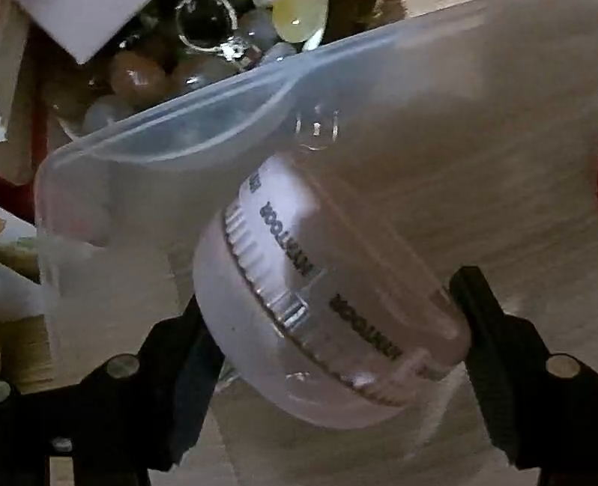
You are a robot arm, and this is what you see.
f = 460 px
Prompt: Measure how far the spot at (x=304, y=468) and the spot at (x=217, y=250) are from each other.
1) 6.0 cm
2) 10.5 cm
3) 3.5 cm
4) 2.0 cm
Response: 2

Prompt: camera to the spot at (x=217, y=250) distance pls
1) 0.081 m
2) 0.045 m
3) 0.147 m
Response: 1

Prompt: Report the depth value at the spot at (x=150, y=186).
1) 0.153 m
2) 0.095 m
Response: 1

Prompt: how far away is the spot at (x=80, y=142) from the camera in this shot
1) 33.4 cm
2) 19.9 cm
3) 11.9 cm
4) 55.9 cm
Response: 3

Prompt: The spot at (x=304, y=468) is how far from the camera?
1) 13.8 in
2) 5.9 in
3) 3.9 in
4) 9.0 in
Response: 2

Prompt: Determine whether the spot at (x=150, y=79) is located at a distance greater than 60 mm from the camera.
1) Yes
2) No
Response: 1

